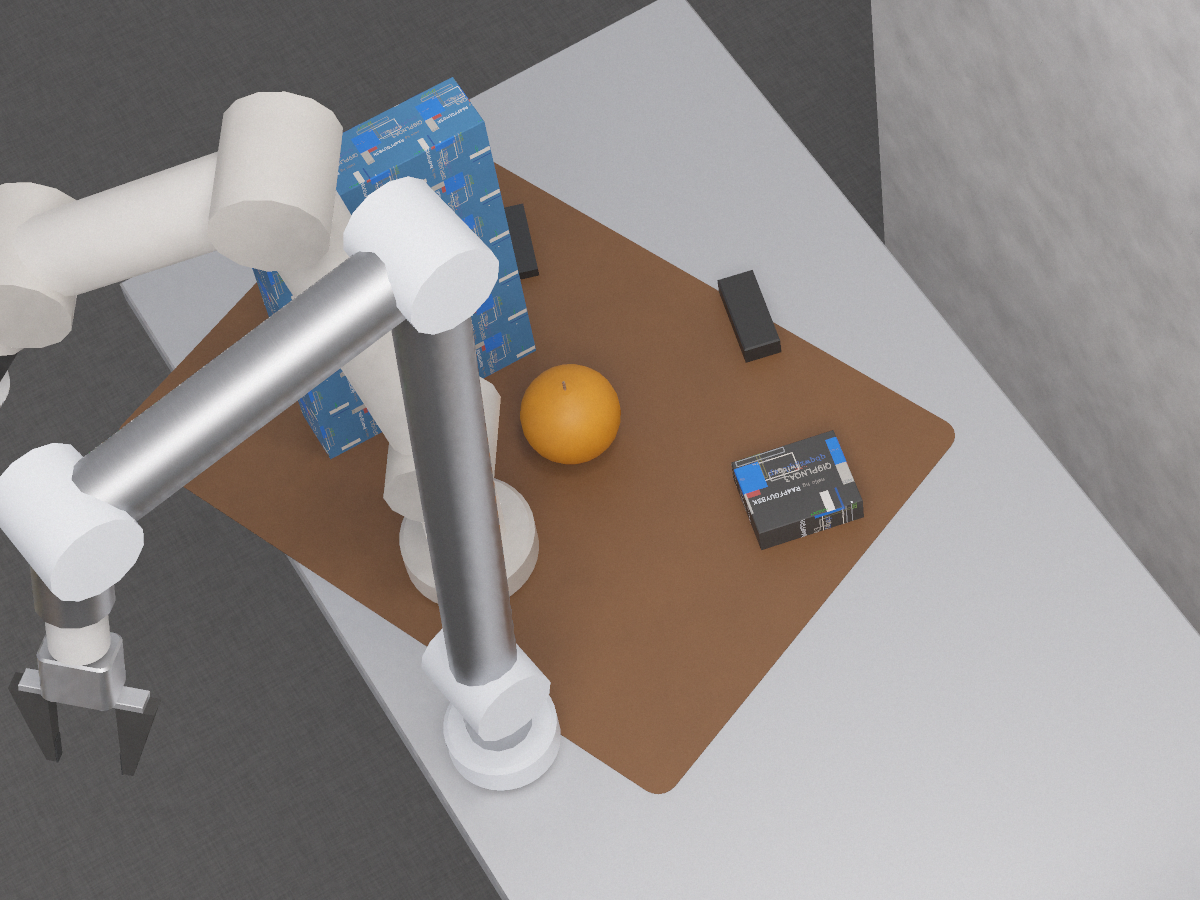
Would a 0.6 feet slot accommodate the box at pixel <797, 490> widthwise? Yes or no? yes
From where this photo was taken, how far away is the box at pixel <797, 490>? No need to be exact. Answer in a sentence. The depth is 9 feet.
